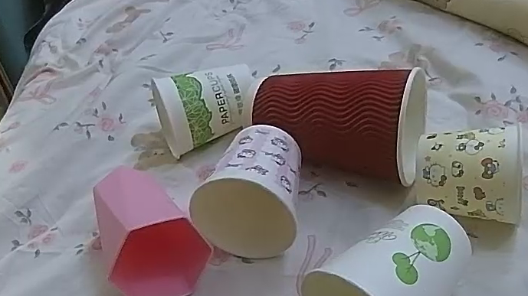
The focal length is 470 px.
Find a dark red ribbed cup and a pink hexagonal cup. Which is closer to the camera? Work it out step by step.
Dark red ribbed cup: at (355, 121), depth ≈ 31.1 cm
Pink hexagonal cup: at (155, 256), depth ≈ 27.7 cm
Comparison: 27.7 < 31.1
Closer: pink hexagonal cup
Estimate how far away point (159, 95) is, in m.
0.361
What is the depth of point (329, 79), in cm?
33.3
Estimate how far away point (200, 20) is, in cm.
55.2
